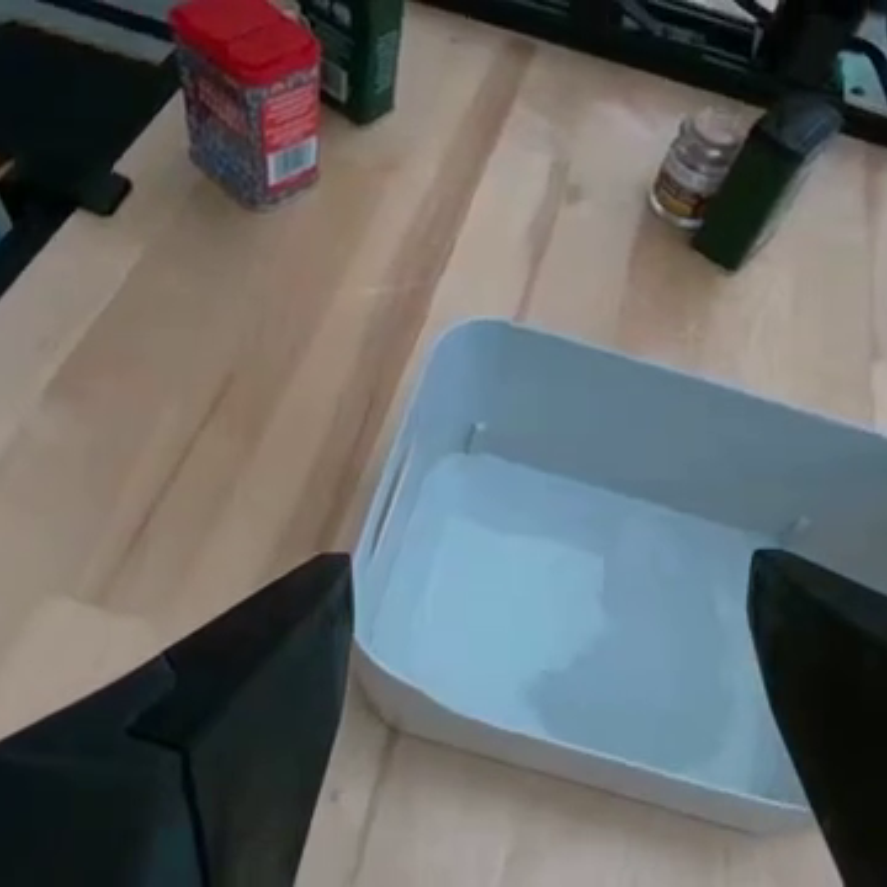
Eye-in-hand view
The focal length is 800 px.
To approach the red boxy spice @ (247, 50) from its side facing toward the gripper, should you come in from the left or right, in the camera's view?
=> right
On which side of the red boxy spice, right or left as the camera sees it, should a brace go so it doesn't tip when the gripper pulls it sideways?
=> right
